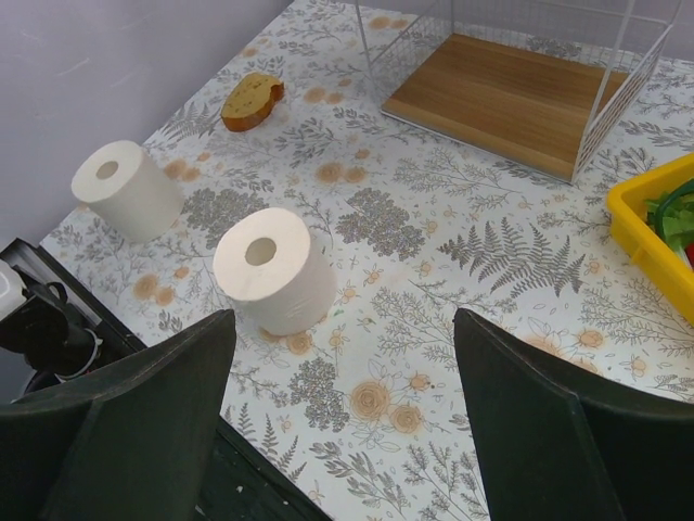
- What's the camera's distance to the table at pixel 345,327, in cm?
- about 48.5 centimetres
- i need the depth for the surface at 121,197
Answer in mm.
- about 561 millimetres
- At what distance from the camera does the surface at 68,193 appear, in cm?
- about 72.8 centimetres
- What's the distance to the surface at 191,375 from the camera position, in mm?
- about 108 millimetres
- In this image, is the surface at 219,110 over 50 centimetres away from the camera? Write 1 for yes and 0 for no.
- 1
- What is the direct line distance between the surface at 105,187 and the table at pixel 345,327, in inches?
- about 14.6 inches
